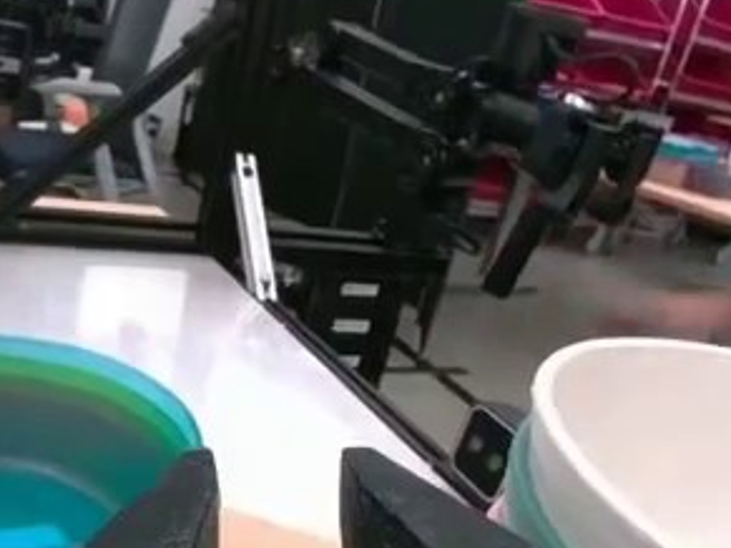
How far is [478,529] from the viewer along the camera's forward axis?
8.2 centimetres

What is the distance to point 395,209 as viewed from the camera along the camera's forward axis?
975mm

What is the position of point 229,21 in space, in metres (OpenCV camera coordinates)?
(-0.126, -0.230, 0.754)

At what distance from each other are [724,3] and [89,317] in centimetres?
491.5

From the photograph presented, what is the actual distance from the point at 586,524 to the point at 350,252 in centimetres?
78.7

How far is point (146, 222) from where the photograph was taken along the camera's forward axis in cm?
83.0

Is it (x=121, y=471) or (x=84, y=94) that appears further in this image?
(x=84, y=94)

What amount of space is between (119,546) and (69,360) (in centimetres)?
17.4

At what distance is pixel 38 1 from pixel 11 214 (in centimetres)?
170.6

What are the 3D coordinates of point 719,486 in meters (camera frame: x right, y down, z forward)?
(0.092, 0.057, 0.231)

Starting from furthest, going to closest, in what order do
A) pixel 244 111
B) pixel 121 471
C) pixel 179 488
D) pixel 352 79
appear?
pixel 352 79 → pixel 244 111 → pixel 121 471 → pixel 179 488

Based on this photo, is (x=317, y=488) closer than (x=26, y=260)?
Yes

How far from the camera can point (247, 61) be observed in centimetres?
77.2

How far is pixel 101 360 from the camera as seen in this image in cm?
23.7

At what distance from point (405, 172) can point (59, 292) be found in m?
0.45

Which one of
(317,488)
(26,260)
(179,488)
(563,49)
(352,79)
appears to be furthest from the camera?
(352,79)

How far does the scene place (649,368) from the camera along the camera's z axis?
220 millimetres

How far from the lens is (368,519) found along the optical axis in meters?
0.09

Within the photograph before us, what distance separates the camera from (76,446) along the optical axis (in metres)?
0.23

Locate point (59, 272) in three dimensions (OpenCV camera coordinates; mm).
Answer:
(-265, -3, 675)

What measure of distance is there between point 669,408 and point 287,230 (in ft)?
2.34

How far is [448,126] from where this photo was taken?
3.044 ft

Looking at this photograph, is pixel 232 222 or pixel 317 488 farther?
pixel 232 222
